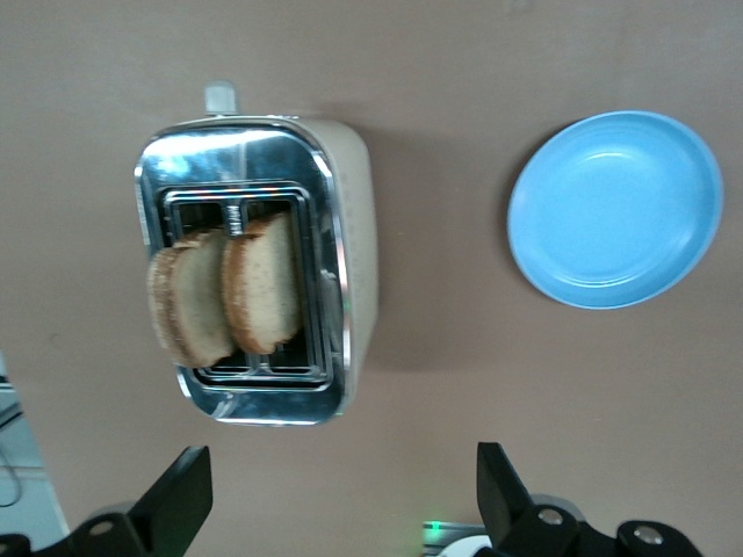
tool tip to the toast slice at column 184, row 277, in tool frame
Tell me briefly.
12.2 cm left, 5.3 cm up and 15.1 cm forward in the hand's frame.
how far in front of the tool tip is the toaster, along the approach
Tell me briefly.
15.6 cm along the approach axis.
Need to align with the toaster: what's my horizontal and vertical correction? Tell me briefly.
Move 9.3 cm left and 12.8 cm up.
